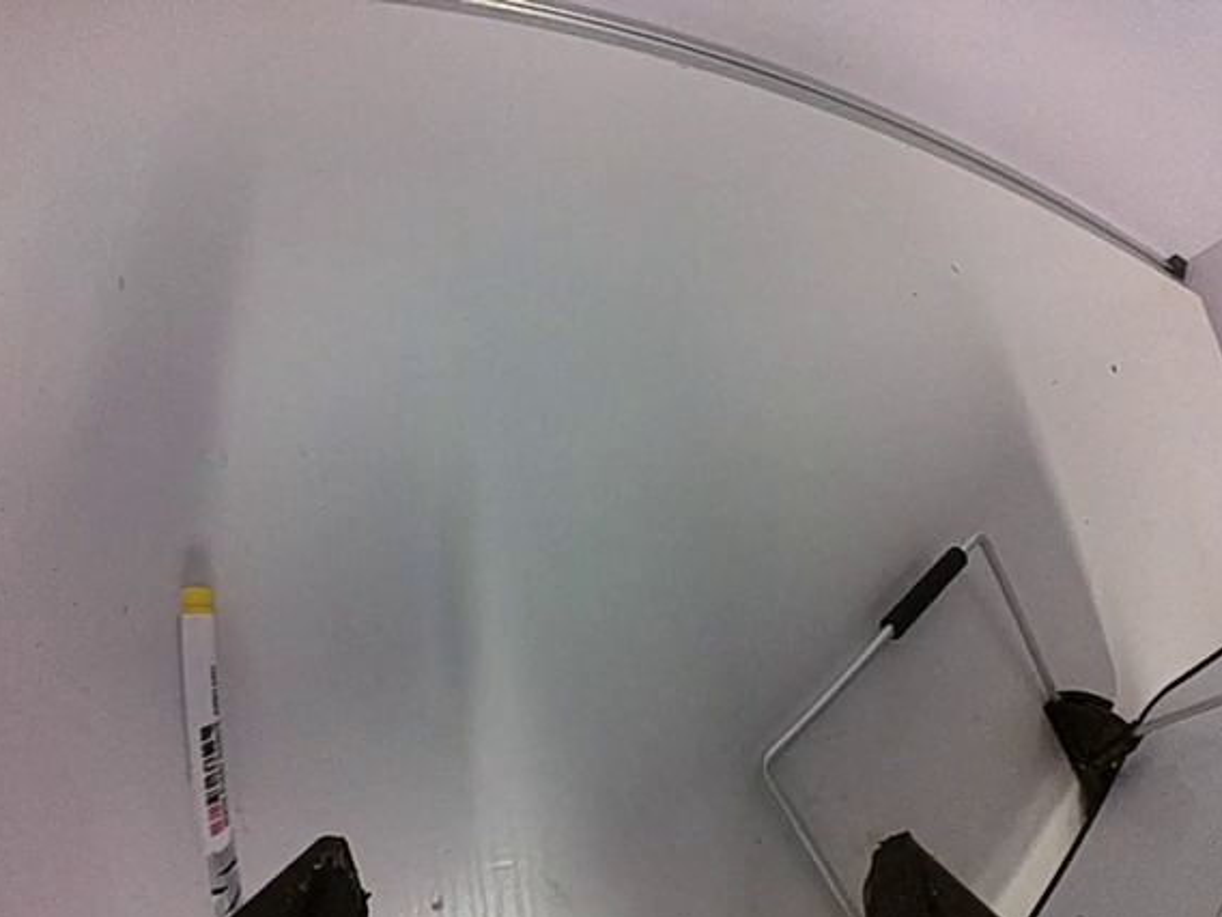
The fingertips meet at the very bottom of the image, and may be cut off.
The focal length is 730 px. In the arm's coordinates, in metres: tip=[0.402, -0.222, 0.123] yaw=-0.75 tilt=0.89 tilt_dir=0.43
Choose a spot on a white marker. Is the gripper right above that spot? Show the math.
White marker: at (199, 601)
Going straight down, the gripper lands at: (447, 813)
Offset right in the image ≈ -0.077 m
Offset up in the image ≈ 0.054 m
Image right, in the arm's axes = (cos(yaw), sin(yaw)) = (cos(-0.75), sin(-0.75)) = (0.732, -0.682)
Image up, in the arm's axes = (-sin(yaw), cos(yaw)) = (0.682, 0.732)
Move = offset right × image right + offset up × image up = -0.077 × (0.732, -0.682) + 0.054 × (0.682, 0.732) = (-0.020, 0.092) m
Target = tip + move = (0.402, -0.222) + (-0.020, 0.092) = (0.382, -0.130) m
Length of the move = √((-0.020)² + 0.092²) = 0.094 m
Lined up (within 0.02 m)? 0.094 ≥ 0.02, so no
